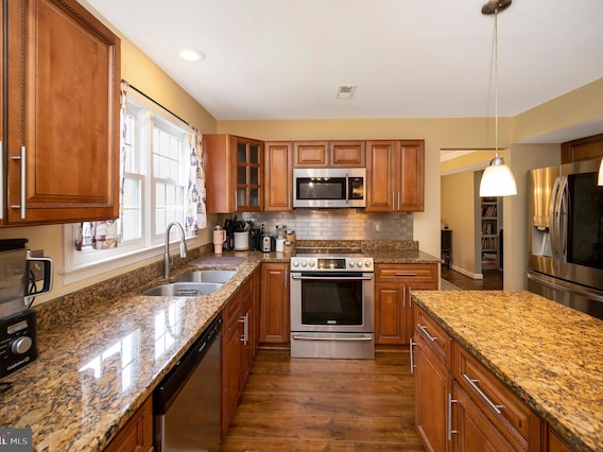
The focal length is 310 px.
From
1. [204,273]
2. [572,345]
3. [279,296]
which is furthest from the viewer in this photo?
[279,296]

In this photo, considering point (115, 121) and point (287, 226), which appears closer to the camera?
point (115, 121)

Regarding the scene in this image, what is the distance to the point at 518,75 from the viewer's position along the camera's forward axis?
8.28ft

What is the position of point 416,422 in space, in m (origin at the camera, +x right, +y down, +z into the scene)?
(0.70, 1.20, 1.89)

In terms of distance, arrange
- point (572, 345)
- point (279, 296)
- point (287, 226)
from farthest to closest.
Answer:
point (287, 226), point (279, 296), point (572, 345)

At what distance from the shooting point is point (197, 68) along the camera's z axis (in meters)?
2.40

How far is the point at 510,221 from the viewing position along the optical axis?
11.6 ft

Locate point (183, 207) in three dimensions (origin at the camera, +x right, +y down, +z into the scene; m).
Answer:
(-1.14, -0.18, 2.96)

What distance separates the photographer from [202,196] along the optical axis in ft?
9.83

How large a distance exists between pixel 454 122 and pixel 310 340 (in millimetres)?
2961

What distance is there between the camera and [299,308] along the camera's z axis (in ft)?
10.0

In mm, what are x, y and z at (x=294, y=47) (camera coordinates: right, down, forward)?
(-47, -1205, 2082)

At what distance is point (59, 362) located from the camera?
1023 millimetres

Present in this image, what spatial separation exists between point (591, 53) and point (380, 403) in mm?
2896

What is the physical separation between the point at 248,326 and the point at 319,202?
155cm

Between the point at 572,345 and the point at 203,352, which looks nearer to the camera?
the point at 572,345

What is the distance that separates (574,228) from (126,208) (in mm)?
3685

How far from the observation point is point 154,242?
93.1 inches

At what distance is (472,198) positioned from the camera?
607 centimetres

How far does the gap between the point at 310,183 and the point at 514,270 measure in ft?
8.31

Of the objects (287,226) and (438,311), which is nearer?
(438,311)

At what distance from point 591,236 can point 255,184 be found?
314 centimetres

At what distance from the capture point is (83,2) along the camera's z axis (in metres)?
1.59
